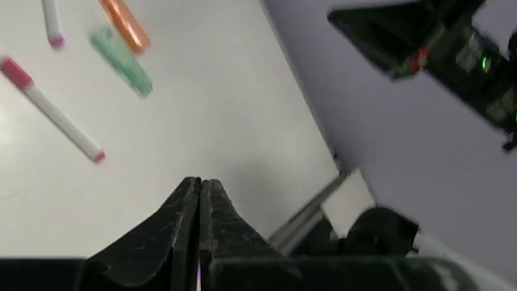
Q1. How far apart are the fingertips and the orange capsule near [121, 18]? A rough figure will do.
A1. 36 centimetres

